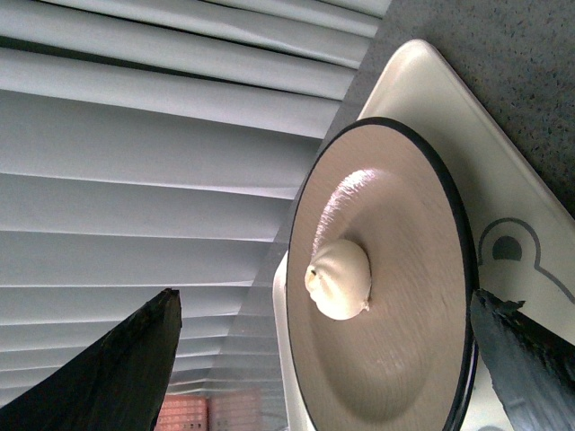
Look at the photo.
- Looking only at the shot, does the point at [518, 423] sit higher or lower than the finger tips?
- lower
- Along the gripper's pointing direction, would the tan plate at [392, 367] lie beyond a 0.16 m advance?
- no
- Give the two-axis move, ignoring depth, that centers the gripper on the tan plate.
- right: 0.055 m; down: 0.116 m
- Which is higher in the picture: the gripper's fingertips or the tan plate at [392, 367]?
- the gripper's fingertips
